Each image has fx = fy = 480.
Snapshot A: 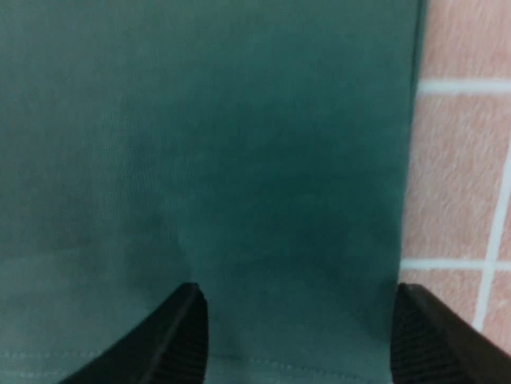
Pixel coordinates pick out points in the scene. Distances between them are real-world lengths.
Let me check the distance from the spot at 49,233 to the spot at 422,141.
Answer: approx 9.3 cm
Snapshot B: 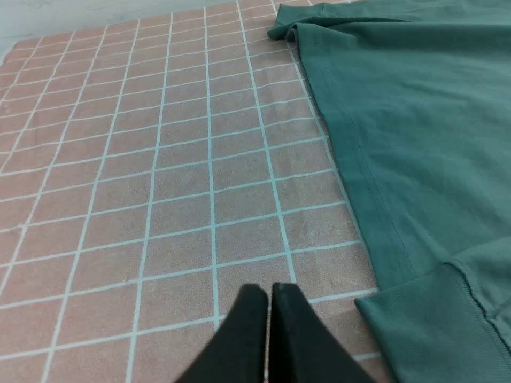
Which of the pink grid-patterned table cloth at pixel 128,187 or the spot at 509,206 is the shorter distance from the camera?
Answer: the spot at 509,206
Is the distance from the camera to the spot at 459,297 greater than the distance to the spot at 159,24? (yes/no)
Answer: no
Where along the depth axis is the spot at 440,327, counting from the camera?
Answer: About 24.7 cm.
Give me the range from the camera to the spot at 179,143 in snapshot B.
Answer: Estimated at 43.2 cm.
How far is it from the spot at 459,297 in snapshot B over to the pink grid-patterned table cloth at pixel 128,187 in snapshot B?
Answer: Approximately 25.8 cm.
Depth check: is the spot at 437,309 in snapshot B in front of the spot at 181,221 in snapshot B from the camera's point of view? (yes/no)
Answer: yes
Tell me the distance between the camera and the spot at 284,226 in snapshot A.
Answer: I'd say 11.7 cm.
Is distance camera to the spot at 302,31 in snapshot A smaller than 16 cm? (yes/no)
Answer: yes
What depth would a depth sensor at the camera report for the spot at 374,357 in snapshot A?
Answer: The camera is 13.1 cm from the spot at 374,357 in snapshot A.
